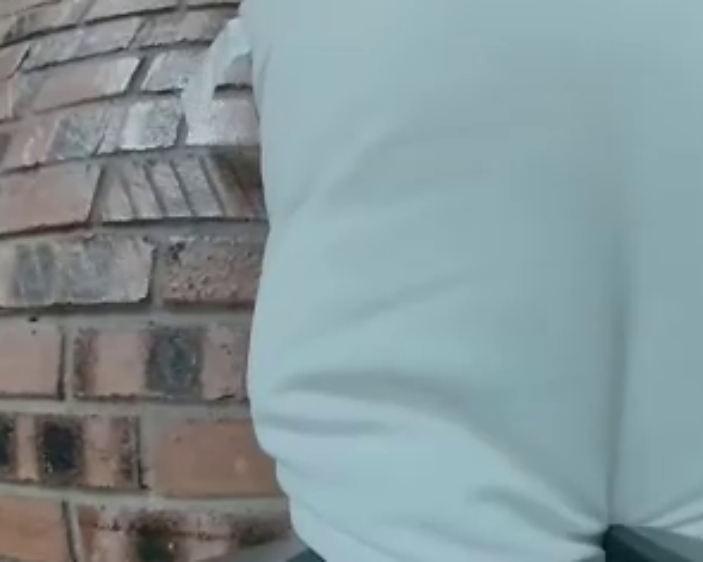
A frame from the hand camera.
**Question:** distance from camera to the surface at 168,308? A rough figure will do.
**Answer:** Approx. 25 cm.

**Question:** Determine the distance from the surface at 208,532 to the surface at 258,279. A rough figure will do.
**Answer:** Approx. 17 cm.

**Question:** distance from camera to the surface at 208,532? A rough figure will do.
**Answer:** Approx. 20 cm.

**Question:** Let me know whether the surface at 237,532 is farther from the camera than 10 cm. Return a boolean.
**Answer:** True

**Question:** Is the separation between the surface at 156,251 and the camera under 41 cm? Return a boolean.
**Answer:** True

